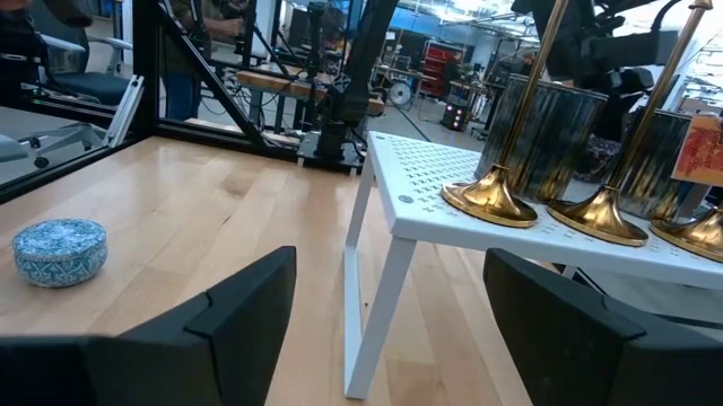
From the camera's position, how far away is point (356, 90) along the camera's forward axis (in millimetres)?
681

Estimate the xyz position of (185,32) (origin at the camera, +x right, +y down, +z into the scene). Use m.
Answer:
(-0.321, -0.311, 0.666)

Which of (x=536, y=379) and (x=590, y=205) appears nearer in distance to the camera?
(x=536, y=379)

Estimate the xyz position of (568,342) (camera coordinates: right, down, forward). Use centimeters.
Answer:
(4.0, 2.7, 7.0)

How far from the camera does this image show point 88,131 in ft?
2.090

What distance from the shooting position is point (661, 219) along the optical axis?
0.970ft

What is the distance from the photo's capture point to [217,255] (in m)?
0.394

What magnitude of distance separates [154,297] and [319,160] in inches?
17.82

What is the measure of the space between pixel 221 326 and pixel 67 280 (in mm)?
326

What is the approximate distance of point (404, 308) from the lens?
0.380m

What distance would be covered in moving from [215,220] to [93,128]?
400 millimetres

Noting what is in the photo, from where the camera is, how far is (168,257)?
0.374 meters

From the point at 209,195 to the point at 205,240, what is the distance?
123 millimetres

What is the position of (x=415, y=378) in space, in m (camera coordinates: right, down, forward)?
(0.044, 0.144, 0.298)

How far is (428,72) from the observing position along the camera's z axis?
3.763 metres

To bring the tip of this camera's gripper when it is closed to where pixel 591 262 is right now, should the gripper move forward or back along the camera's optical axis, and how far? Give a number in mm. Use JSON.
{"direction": "forward", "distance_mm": 114}

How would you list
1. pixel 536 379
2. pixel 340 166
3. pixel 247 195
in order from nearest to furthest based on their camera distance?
pixel 536 379 < pixel 247 195 < pixel 340 166

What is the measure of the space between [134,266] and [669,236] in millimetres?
454

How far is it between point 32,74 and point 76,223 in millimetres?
569

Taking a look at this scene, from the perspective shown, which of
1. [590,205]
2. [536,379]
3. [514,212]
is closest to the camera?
[536,379]

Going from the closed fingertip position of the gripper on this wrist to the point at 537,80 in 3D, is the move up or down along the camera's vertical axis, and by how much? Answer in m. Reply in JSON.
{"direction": "up", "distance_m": 0.099}

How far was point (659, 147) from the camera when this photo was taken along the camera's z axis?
28.0 centimetres

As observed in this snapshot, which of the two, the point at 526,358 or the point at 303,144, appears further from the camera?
the point at 303,144

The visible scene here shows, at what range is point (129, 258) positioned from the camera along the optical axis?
0.359 metres

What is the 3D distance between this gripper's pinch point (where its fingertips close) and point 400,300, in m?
0.296

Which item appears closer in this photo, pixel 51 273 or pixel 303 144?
pixel 51 273

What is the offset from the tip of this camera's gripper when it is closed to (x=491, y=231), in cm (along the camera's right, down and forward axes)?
(6.6, -0.1, 10.6)
